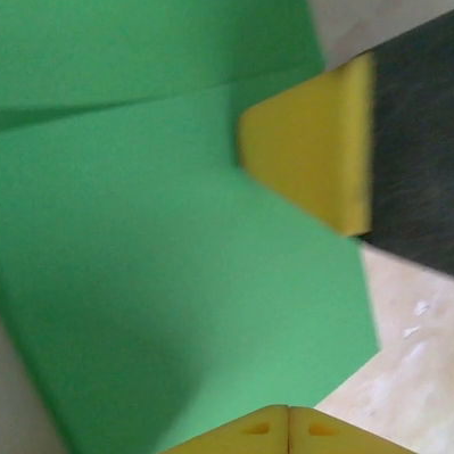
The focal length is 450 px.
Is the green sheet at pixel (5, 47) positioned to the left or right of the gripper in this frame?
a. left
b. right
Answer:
a.
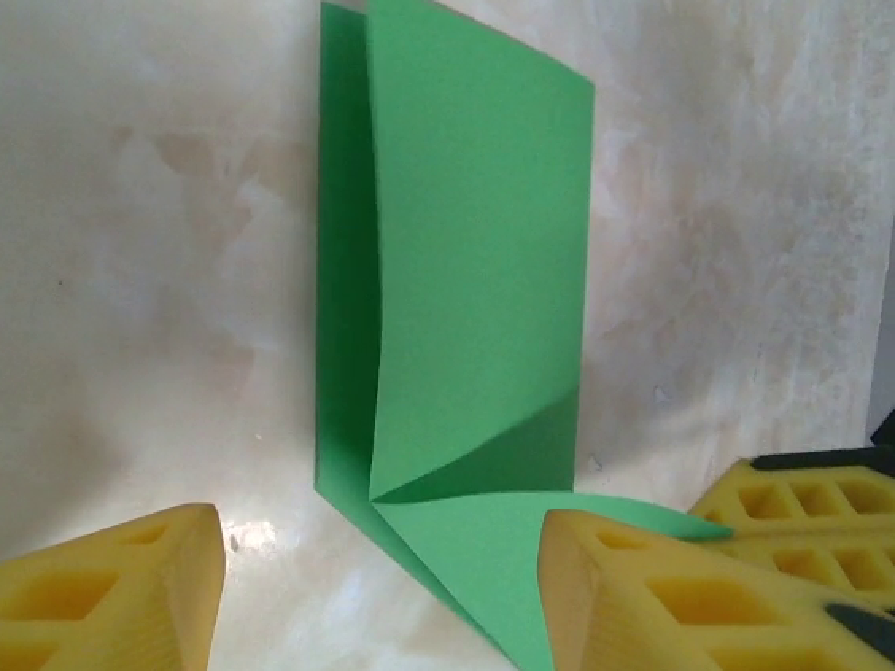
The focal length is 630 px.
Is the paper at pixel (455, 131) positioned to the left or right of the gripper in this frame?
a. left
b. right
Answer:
b.
